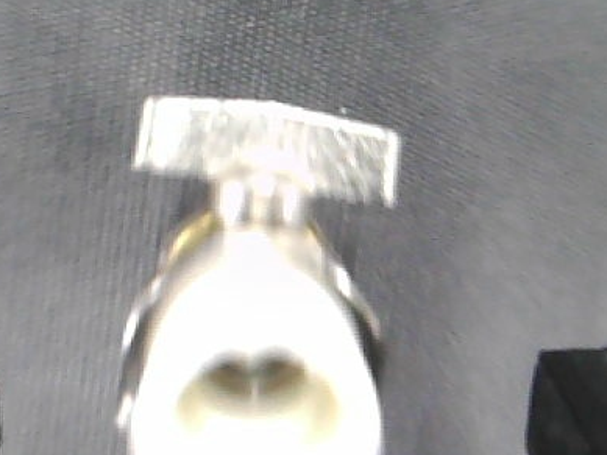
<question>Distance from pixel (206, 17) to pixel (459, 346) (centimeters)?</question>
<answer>10.6</answer>
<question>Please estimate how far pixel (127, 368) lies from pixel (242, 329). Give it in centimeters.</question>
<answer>8.0</answer>
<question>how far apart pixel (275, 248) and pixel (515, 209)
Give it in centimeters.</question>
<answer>7.5</answer>
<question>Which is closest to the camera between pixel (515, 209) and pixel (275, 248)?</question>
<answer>pixel (275, 248)</answer>
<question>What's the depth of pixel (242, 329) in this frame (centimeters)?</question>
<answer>12.7</answer>
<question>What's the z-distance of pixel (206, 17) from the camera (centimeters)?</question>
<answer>18.5</answer>
